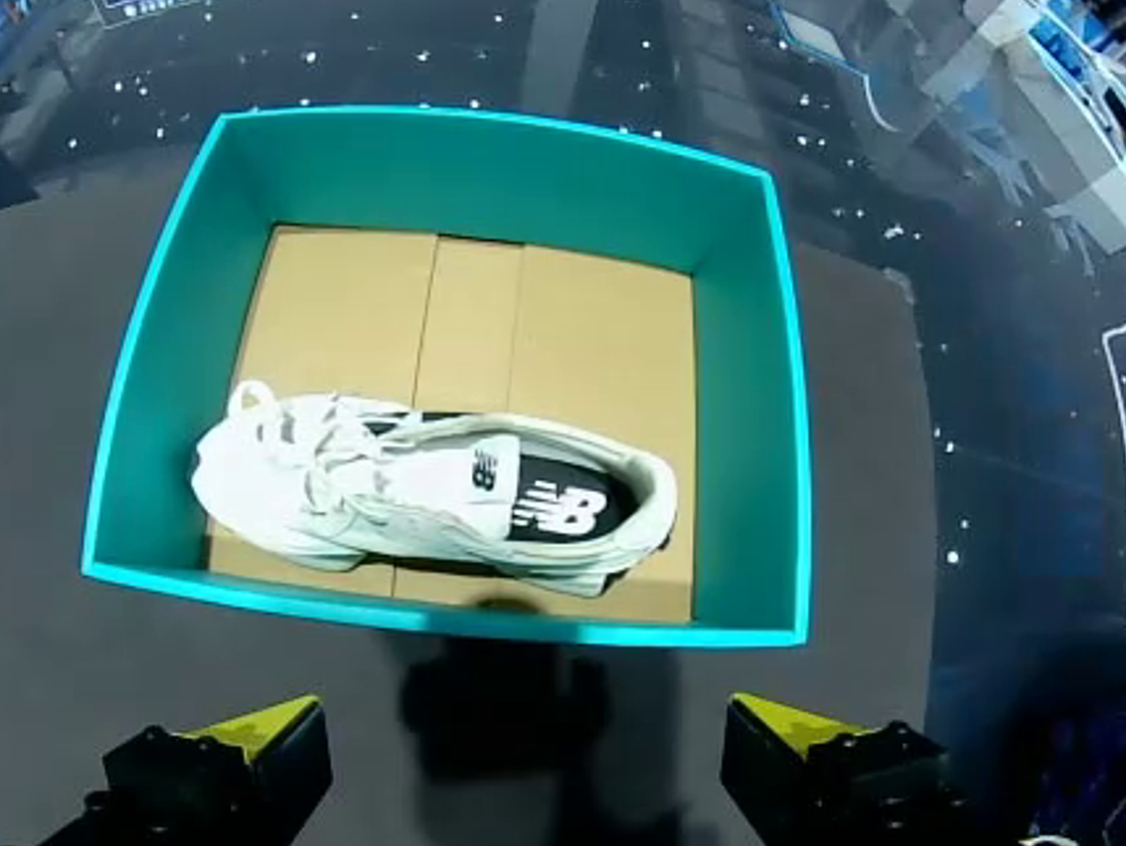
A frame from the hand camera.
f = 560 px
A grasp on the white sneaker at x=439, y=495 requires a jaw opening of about 8 centimetres.
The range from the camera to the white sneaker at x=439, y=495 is 28 centimetres.
